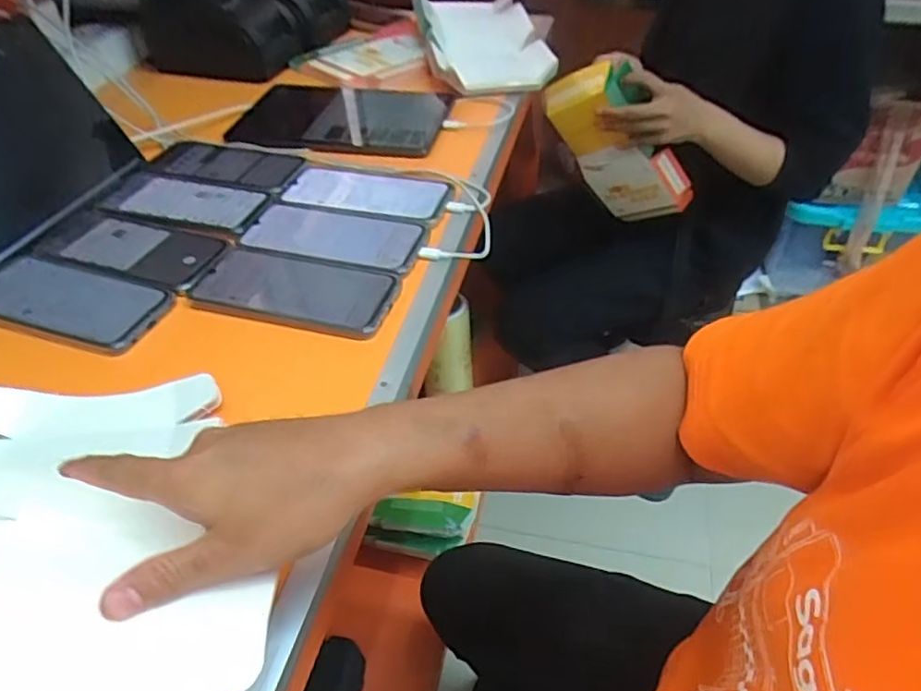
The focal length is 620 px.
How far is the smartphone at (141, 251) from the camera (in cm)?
58.1
